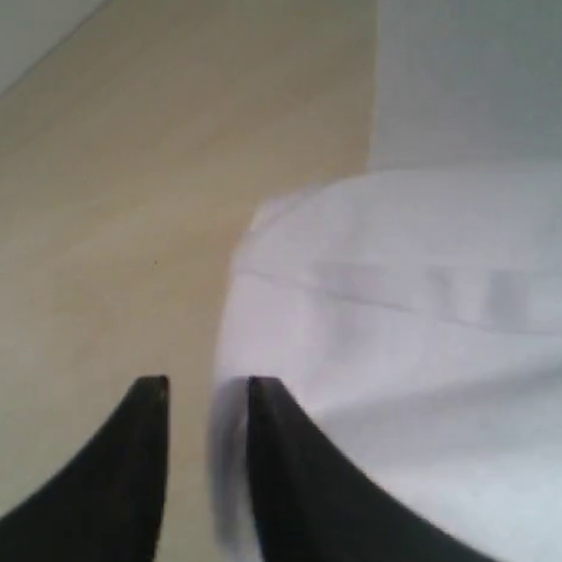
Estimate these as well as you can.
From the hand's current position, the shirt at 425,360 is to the right.
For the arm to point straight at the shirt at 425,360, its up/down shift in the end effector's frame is 0.024 metres down.
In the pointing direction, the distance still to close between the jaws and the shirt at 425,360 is 0.067 metres.
